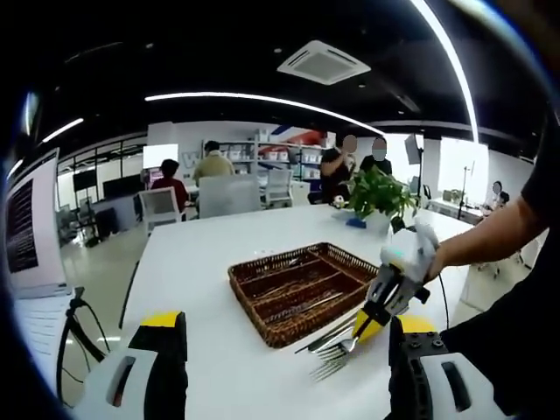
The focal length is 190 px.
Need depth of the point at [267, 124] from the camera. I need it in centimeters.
The depth is 524.2 cm.

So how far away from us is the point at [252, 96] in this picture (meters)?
2.958 m.

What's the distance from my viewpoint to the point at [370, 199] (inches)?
Estimated at 32.1 in.

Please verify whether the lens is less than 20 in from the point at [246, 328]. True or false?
True

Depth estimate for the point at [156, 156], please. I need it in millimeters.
It's roughly 2142 mm from the lens.

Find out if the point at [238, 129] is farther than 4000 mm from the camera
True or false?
True

